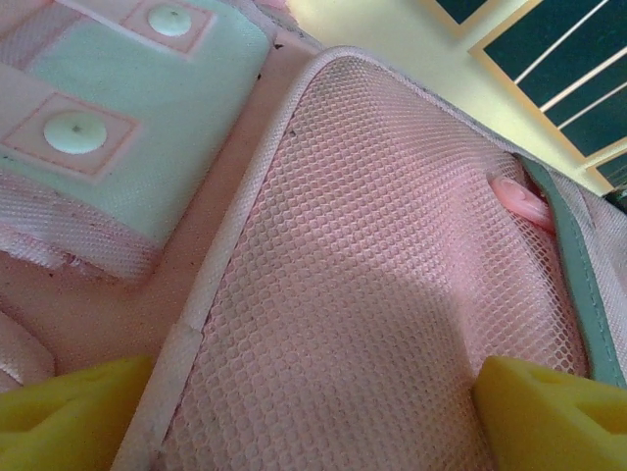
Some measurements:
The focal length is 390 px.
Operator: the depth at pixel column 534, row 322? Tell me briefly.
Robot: About 11 centimetres.
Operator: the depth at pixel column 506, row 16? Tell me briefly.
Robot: About 36 centimetres.
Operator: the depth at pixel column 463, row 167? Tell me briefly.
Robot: About 13 centimetres.
